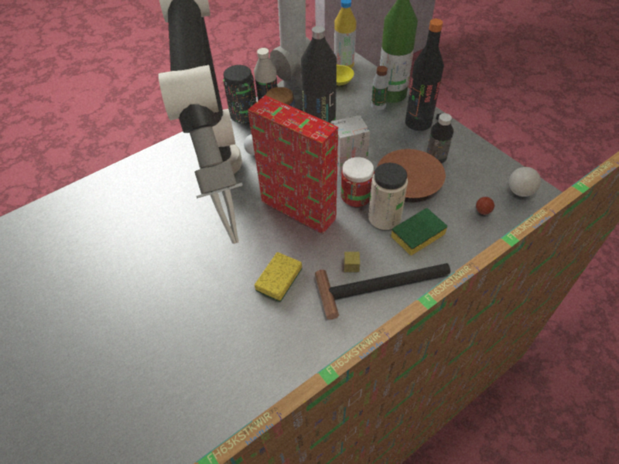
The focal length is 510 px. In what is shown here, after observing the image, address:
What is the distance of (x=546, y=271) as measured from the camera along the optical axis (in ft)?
3.35

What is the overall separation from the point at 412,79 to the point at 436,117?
0.17 meters

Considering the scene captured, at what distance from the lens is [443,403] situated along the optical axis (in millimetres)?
1303

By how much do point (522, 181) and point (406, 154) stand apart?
11.59 inches

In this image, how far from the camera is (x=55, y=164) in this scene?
2441 mm

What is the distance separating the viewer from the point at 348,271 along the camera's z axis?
3.697 feet

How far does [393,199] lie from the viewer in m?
1.11

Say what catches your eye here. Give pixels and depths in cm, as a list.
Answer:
- block (352, 261): 110.6 cm
- box (351, 139): 122.5 cm
- ball (485, 205): 119.1 cm
- bottle (380, 88): 141.8 cm

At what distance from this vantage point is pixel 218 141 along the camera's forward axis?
1.24 meters

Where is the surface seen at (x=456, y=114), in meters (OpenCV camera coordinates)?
(0.752, -0.598, 2.588)

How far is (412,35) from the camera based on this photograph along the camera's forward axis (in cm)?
133.9

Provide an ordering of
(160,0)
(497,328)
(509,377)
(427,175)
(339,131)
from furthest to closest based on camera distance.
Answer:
(509,377) → (427,175) → (339,131) → (497,328) → (160,0)

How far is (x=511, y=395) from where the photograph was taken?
1.69m

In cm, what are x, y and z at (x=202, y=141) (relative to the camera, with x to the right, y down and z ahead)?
(-20.4, -17.2, 96.5)

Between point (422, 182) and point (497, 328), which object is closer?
point (497, 328)

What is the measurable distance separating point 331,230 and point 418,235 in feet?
0.67

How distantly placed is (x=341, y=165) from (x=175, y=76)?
0.49 m

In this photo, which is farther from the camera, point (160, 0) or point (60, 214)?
point (60, 214)
